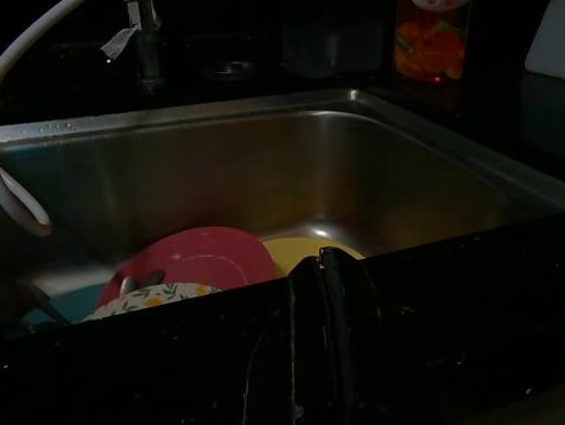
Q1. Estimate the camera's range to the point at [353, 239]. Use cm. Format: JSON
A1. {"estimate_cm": 62.0}

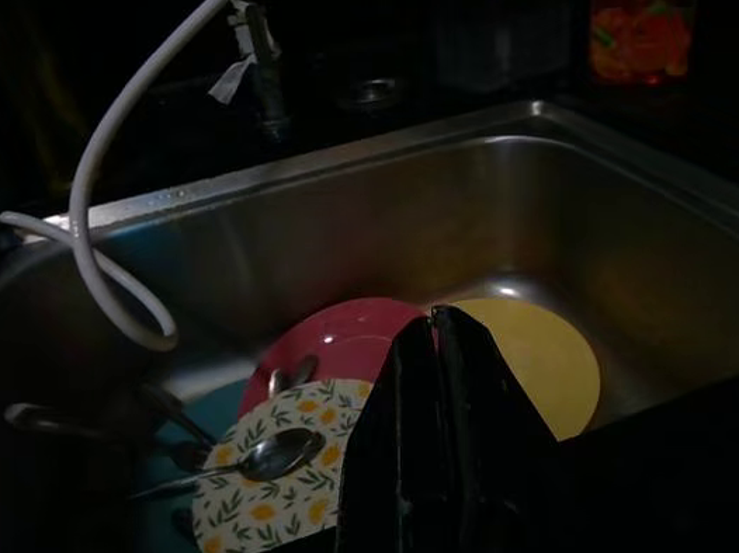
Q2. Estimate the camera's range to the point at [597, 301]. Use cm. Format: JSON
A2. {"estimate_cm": 52.8}

